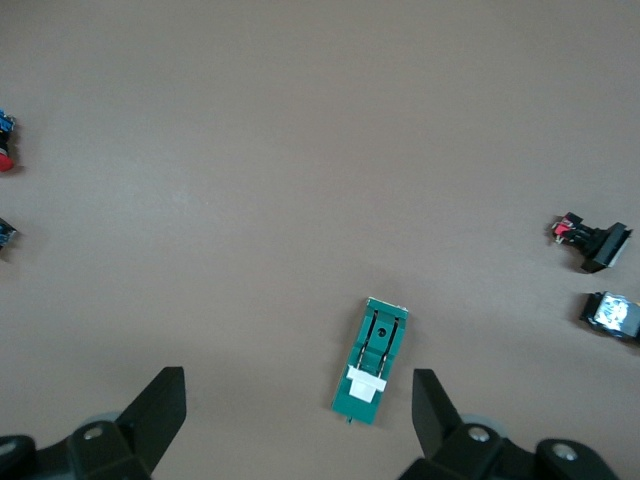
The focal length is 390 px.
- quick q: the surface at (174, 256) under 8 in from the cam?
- No.
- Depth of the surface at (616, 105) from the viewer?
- 17.7 in.
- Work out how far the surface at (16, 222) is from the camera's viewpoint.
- 18.5 in.
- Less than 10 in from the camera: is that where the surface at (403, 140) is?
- No.
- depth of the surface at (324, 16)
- 19.5 in.
